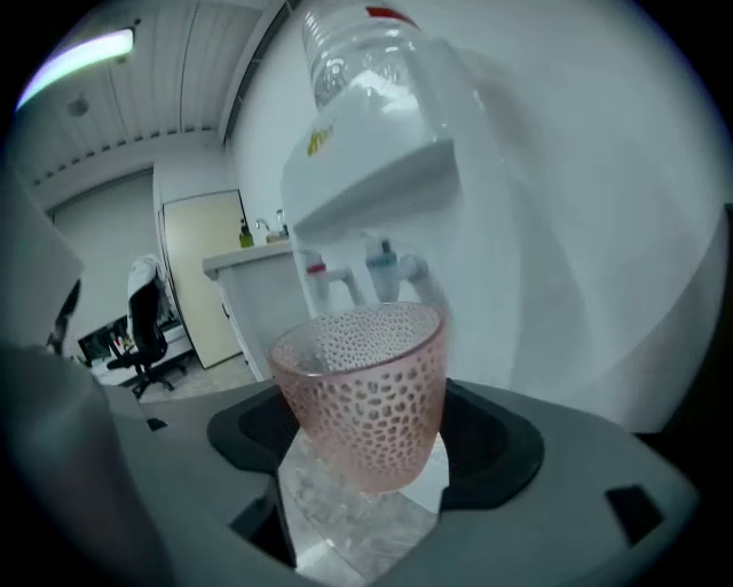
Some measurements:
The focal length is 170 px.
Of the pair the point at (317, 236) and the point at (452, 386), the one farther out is the point at (317, 236).
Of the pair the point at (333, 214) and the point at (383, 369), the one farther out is the point at (333, 214).
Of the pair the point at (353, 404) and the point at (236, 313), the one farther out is the point at (236, 313).
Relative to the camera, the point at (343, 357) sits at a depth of 104 millimetres.
